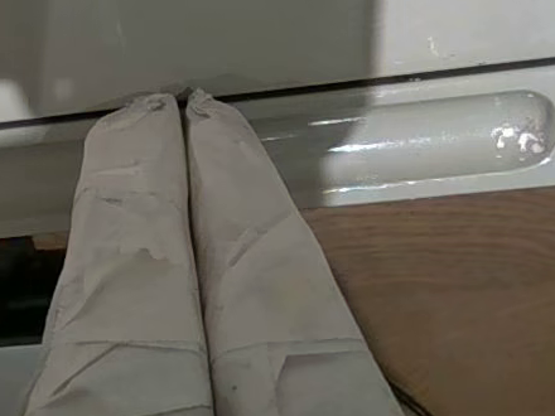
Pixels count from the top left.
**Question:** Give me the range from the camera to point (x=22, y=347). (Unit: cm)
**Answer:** 53.4

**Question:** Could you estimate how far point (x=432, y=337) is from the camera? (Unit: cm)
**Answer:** 78.6

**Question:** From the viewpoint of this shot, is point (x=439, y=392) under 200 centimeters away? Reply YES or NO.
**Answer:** YES.

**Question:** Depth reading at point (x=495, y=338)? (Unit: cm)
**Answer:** 78.9

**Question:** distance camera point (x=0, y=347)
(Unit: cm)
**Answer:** 53.0

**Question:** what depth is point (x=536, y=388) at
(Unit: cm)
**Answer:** 80.9

